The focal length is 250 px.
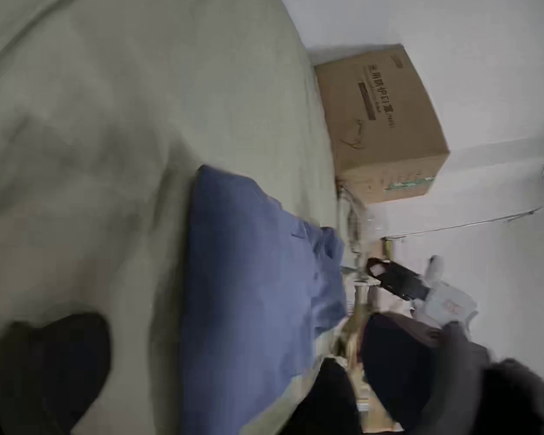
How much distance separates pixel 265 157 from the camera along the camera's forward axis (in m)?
0.27

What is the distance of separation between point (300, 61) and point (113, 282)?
796 millimetres

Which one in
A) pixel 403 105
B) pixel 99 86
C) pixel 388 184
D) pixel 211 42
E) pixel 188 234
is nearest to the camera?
pixel 99 86

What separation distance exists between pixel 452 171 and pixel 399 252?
1.30m

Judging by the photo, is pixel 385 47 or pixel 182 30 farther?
pixel 385 47

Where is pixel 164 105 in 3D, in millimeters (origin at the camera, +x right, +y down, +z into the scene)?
(-62, -67, 125)

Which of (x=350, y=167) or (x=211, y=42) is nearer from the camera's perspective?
(x=211, y=42)

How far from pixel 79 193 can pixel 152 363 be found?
9.1 centimetres

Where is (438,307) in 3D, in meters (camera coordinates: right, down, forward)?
(0.277, 0.148, 0.334)

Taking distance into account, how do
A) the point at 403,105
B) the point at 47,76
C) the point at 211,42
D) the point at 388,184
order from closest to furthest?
the point at 47,76 < the point at 211,42 < the point at 403,105 < the point at 388,184

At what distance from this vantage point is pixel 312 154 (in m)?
0.54

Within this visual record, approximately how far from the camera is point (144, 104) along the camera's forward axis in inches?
4.35

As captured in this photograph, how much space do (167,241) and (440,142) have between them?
1.03m

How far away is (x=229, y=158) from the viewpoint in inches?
7.56

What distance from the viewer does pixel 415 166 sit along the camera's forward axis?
899mm

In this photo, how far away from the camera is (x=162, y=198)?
0.400 ft

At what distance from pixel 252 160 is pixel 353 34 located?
1094 mm

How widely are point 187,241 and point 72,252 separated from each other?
71 millimetres

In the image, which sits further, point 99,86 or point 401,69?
point 401,69

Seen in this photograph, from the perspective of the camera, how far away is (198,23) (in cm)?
16.5

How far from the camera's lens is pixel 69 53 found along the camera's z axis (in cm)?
6.6

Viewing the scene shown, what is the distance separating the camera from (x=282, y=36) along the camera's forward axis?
0.49 meters

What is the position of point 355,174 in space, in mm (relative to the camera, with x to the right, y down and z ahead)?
(343, -172, 968)
